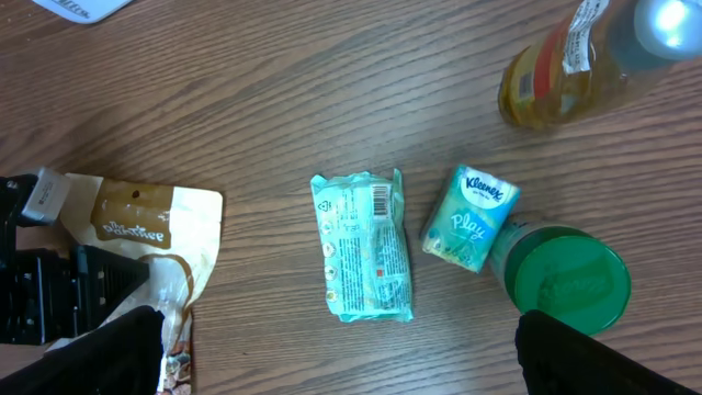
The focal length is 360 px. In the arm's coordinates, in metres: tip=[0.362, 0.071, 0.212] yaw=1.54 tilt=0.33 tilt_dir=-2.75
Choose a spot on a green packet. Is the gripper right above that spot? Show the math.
Green packet: at (359, 199)
Going straight down, the gripper lands at: (383, 209)
Offset right in the picture ~ -0.020 m
Offset up in the picture ~ 0.007 m
Picture right, in the arm's axes = (cos(yaw), sin(yaw)) = (cos(1.54), sin(1.54)) = (0.031, 1.000)
Picture up, in the arm's axes = (-sin(yaw), cos(yaw)) = (-1.000, 0.031)
Move = offset right * picture right + offset up * picture up = -0.020 * (0.031, 1.000) + 0.007 * (-1.000, 0.031) = (-0.008, -0.020) m
Target = tip + move = (0.362, 0.071) + (-0.008, -0.020) = (0.354, 0.051) m
Distance to move = sqrt((-0.008)**2 + (-0.020)**2) = 0.022 m
Lined up (within 0.02 m)? 0.022 >= 0.02, so no
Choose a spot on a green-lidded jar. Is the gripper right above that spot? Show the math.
Green-lidded jar: at (562, 273)
Going straight down, the gripper lands at: (383, 209)
Offset right in the picture ~ 0.111 m
Offset up in the picture ~ -0.027 m
Picture right, in the arm's axes = (cos(yaw), sin(yaw)) = (cos(1.54), sin(1.54)) = (0.031, 1.000)
Picture up, in the arm's axes = (-sin(yaw), cos(yaw)) = (-1.000, 0.031)
Move = offset right * picture right + offset up * picture up = 0.111 * (0.031, 1.000) + (-0.027) * (-1.000, 0.031) = (0.030, 0.110) m
Target = tip + move = (0.362, 0.071) + (0.030, 0.110) = (0.392, 0.181) m
Distance to move = sqrt(0.030**2 + 0.110**2) = 0.114 m
Lined up (within 0.02 m)? 0.114 >= 0.02, so no
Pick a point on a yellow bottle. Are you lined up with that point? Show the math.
Yellow bottle: at (610, 49)
Going straight down, the gripper lands at: (383, 209)
Offset right in the picture ~ 0.097 m
Offset up in the picture ~ 0.089 m
Picture right, in the arm's axes = (cos(yaw), sin(yaw)) = (cos(1.54), sin(1.54)) = (0.031, 1.000)
Picture up, in the arm's axes = (-sin(yaw), cos(yaw)) = (-1.000, 0.031)
Move = offset right * picture right + offset up * picture up = 0.097 * (0.031, 1.000) + 0.089 * (-1.000, 0.031) = (-0.086, 0.100) m
Target = tip + move = (0.362, 0.071) + (-0.086, 0.100) = (0.276, 0.171) m
Distance to move = sqrt((-0.086)**2 + 0.100**2) = 0.132 m
Lined up (within 0.02 m)? 0.132 >= 0.02, so no
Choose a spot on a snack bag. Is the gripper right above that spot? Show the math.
Snack bag: at (151, 223)
Going straight down, the gripper lands at: (383, 209)
Offset right in the picture ~ -0.227 m
Offset up in the picture ~ -0.025 m
Picture right, in the arm's axes = (cos(yaw), sin(yaw)) = (cos(1.54), sin(1.54)) = (0.031, 1.000)
Picture up, in the arm's axes = (-sin(yaw), cos(yaw)) = (-1.000, 0.031)
Move = offset right * picture right + offset up * picture up = -0.227 * (0.031, 1.000) + (-0.025) * (-1.000, 0.031) = (0.018, -0.228) m
Target = tip + move = (0.362, 0.071) + (0.018, -0.228) = (0.380, -0.157) m
Distance to move = sqrt(0.018**2 + (-0.228)**2) = 0.229 m
Lined up (within 0.02 m)? 0.229 >= 0.02, so no
